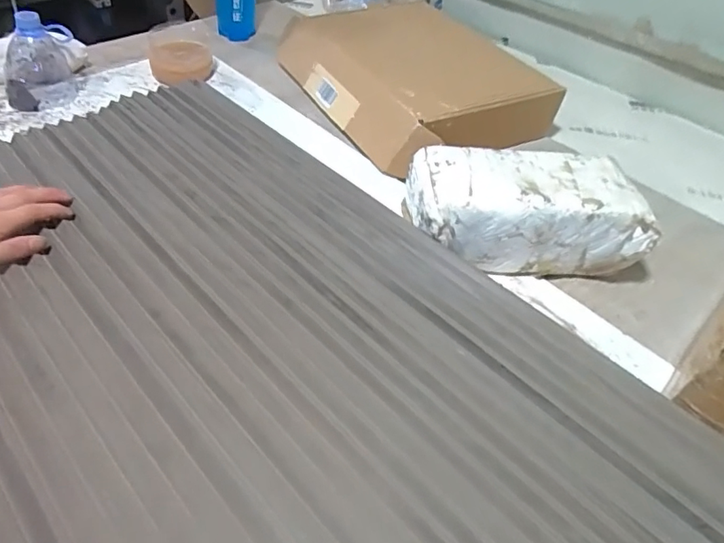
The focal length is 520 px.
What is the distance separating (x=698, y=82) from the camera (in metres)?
0.935

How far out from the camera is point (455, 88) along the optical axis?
2.878 feet

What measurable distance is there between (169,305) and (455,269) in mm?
280

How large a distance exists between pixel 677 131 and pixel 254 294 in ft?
2.734

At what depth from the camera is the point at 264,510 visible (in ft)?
1.164

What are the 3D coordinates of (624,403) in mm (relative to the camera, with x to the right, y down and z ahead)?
(205, 102, 460)

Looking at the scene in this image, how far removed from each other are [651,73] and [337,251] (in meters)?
0.821

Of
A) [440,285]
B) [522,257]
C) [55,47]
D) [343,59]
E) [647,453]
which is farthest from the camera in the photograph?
[343,59]

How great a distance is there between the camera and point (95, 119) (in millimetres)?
650

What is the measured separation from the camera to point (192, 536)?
337 mm

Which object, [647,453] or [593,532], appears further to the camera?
[647,453]

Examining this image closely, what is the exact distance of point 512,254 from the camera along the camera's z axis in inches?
23.11

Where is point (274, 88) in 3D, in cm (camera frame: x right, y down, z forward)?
(-15.5, -32.2, 88.3)

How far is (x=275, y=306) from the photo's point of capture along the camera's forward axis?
0.468 m

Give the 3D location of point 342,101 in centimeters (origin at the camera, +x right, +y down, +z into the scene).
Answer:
(-3.3, -26.6, 79.7)

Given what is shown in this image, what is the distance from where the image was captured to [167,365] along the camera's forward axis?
1.359 feet

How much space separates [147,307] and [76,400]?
100 millimetres

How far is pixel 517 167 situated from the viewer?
1.914 feet

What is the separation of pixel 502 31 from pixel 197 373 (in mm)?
1042

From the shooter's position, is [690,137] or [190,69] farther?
[690,137]

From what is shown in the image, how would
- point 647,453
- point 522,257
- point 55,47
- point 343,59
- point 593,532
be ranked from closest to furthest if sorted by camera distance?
point 593,532
point 647,453
point 522,257
point 55,47
point 343,59

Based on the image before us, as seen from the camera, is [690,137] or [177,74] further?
[690,137]

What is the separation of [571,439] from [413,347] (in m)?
0.131
